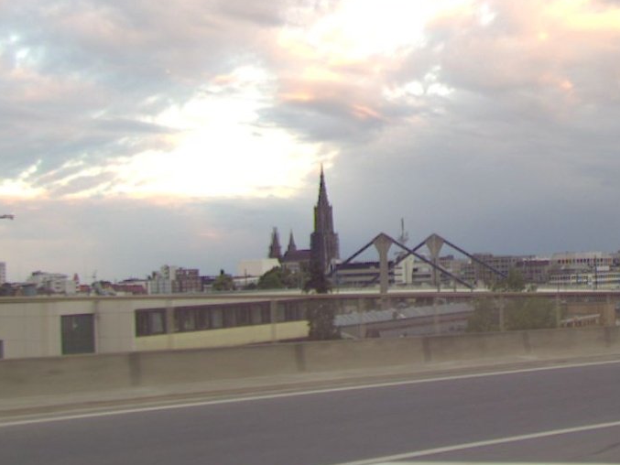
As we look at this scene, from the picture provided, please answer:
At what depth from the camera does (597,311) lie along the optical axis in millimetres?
21622

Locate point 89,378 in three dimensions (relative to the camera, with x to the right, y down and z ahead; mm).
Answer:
(-2558, 1662, 11083)

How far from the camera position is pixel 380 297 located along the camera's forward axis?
57.4ft

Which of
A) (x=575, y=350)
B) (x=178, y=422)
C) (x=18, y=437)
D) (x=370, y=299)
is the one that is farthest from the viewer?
(x=370, y=299)

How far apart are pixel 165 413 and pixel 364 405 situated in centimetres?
224

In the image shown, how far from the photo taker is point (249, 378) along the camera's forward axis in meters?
12.3

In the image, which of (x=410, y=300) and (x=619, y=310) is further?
(x=619, y=310)

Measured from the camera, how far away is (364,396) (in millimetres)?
11273

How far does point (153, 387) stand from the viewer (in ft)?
37.3

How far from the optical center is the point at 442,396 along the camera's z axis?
36.8 ft

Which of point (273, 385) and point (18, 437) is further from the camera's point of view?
point (273, 385)

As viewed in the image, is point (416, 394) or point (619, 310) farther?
point (619, 310)

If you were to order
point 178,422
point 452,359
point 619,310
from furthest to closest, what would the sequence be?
1. point 619,310
2. point 452,359
3. point 178,422

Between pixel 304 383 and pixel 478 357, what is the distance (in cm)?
395

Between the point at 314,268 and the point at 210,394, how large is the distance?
39.0 m

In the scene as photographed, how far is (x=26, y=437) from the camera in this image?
880 cm

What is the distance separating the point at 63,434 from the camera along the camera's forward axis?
8.90m

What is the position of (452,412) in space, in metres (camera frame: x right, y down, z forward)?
(1.61, 1.92, 9.94)

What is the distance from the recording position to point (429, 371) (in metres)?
13.8

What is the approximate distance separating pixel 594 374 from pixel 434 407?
4.35 meters

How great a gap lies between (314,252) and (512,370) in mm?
36719

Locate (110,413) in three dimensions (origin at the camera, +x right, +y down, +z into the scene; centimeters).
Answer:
(-212, 189, 1011)

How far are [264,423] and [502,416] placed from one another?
2527 millimetres
